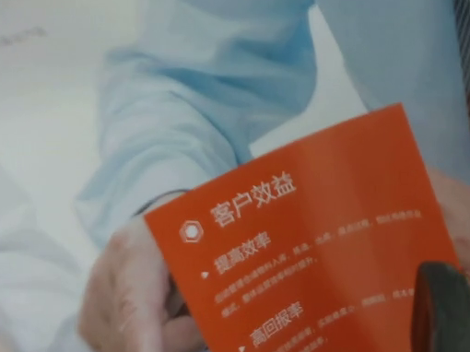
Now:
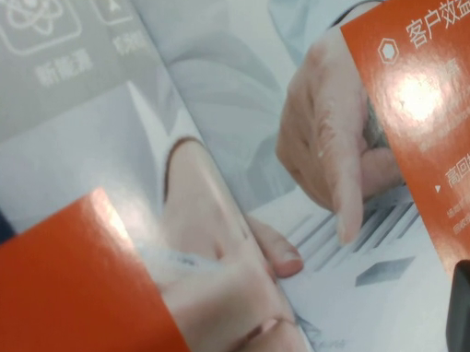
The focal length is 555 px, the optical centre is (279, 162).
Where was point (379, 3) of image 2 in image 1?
[183, 192]
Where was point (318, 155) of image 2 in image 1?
[119, 329]
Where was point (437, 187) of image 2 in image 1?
[241, 348]
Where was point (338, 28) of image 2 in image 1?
[141, 216]
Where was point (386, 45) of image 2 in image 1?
[189, 226]
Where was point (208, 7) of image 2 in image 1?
[16, 209]
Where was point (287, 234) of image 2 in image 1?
out of view
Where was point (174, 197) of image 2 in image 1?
out of view
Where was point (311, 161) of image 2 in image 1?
[113, 335]
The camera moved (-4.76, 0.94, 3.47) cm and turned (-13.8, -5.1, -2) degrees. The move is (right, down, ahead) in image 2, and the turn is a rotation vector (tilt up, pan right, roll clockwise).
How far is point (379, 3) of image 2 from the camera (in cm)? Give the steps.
In image 1: (183, 192)
Lens distortion: small
Corrected for the turn = (183, 192) rotated by (13.8, 5.1, 2) degrees = (234, 55)
Parallax in x = 234 - 379 = -145 px
Pixels from centre = 234 - 279 = -45 px
Depth = (focal length * move right - pixels from centre * move ahead) / parallax = (555 * (-4.76) - (-45) * 3.47) / (-145) = (-2641.8 - (-156.15)) / (-145) = -2485.65 / (-145) = 17.1 cm
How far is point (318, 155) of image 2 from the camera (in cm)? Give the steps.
In image 1: (119, 329)
Lens distortion: small
Corrected for the turn = (119, 329) rotated by (13.8, 5.1, 2) degrees = (174, 184)
Parallax in x = 174 - 318 = -144 px
Pixels from centre = 174 - 279 = -105 px
Depth = (focal length * move right - pixels from centre * move ahead) / parallax = (555 * (-4.76) - (-105) * 3.47) / (-144) = (-2641.8 - (-364.35)) / (-144) = -2277.45 / (-144) = 15.8 cm
